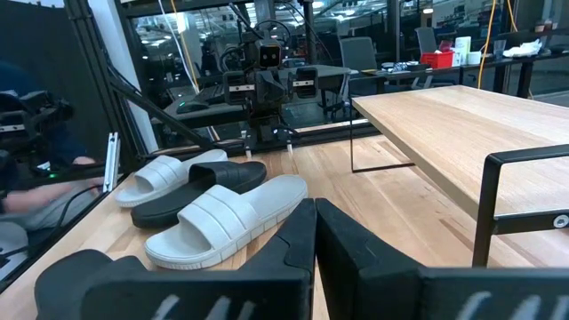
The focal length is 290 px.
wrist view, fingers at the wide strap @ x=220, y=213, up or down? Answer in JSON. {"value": "down"}
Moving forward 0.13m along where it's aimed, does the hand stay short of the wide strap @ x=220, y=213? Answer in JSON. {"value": true}
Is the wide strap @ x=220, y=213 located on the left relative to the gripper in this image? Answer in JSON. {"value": true}
